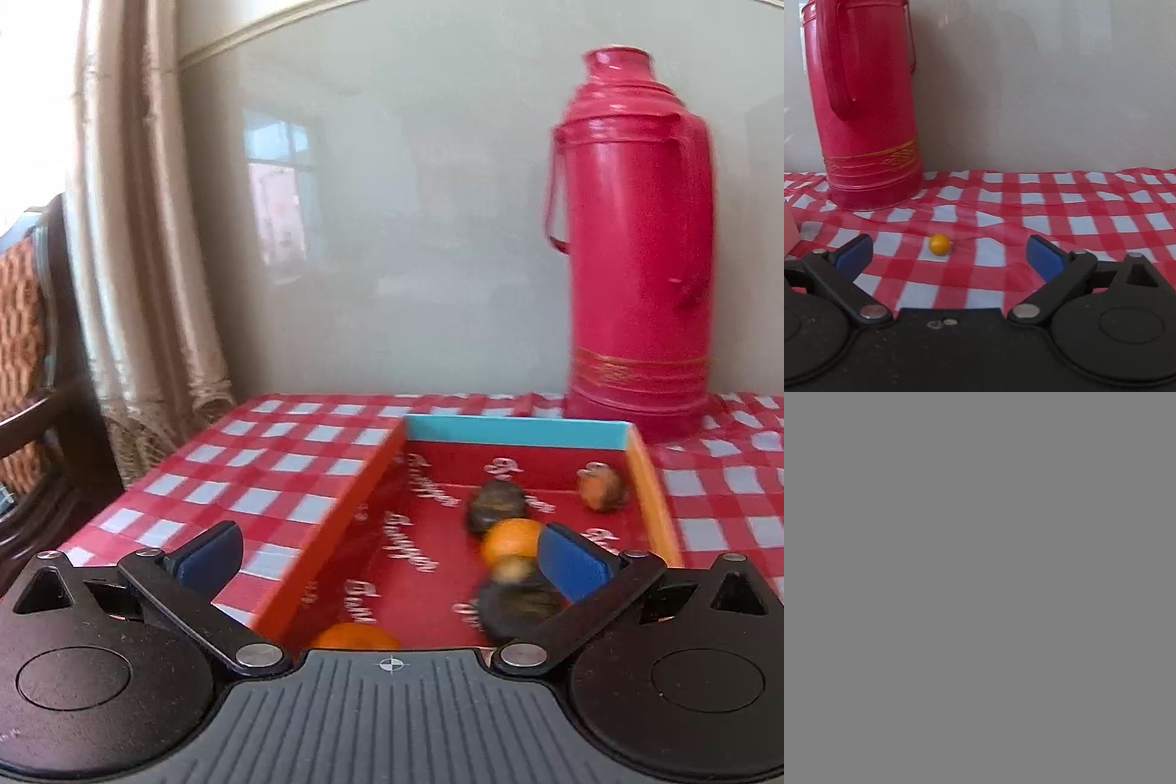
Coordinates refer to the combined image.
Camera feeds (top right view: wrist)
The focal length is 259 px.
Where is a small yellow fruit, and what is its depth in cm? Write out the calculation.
Position in the image: (939, 243)
Edge pixels: (928, 241), (951, 247)
Span in the image = √((951 − 928)² + (247 − 241)²) = 24 px
True span ≈ 2.3 cm
Distance = focal length × true span ÷ span in the image = 259 × 2.3 ÷ 24 = 24.8 cm
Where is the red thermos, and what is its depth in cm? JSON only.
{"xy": [866, 97], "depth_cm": 28.1}
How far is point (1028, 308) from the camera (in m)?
0.057
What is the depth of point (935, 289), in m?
0.209
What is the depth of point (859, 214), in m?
0.325
